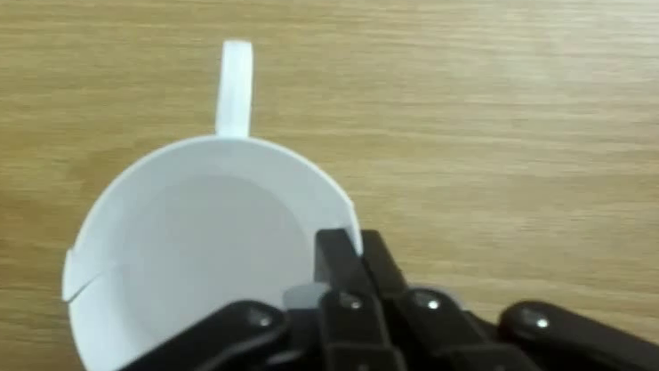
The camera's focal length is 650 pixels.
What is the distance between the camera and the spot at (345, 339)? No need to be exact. 11 cm.
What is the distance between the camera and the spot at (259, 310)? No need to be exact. 12 cm.
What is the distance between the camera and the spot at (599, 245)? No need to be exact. 30 cm.
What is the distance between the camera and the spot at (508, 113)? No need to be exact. 30 cm.
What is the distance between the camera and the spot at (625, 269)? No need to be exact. 30 cm.
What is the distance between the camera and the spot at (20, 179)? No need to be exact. 27 cm.
